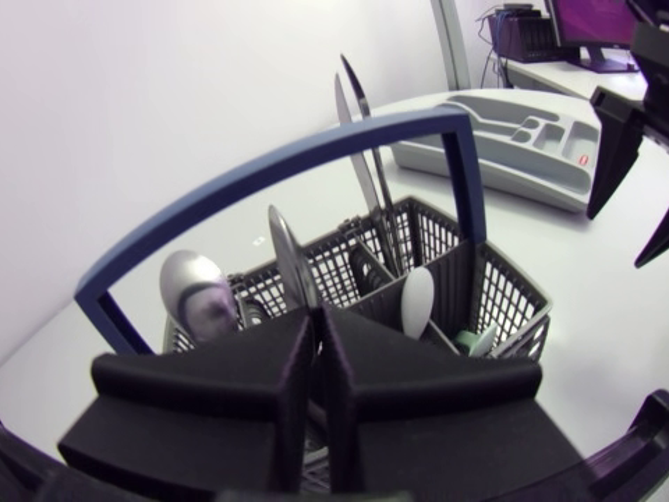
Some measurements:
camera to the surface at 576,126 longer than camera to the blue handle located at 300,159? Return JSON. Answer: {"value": true}
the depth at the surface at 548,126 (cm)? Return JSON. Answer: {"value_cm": 43.6}
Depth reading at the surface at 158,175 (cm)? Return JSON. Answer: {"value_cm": 58.4}
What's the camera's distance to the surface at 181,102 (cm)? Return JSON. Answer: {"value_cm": 56.2}
